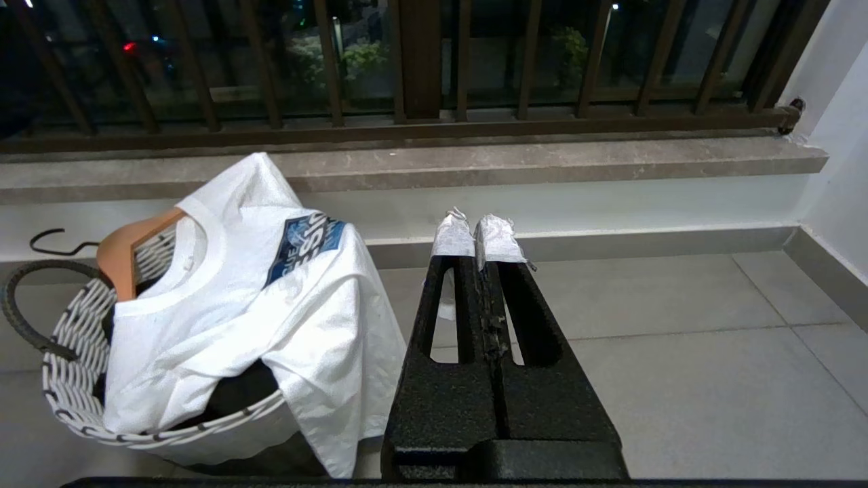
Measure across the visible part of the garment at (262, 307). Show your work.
Actual span ~ 33.5 cm
Edge pixels: (153, 285), (401, 336)
Apparent span = sqrt((401 - 153)**2 + (336 - 285)**2) = 253 px
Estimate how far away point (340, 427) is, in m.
0.509
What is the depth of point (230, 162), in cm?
88.4
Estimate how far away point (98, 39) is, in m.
0.789
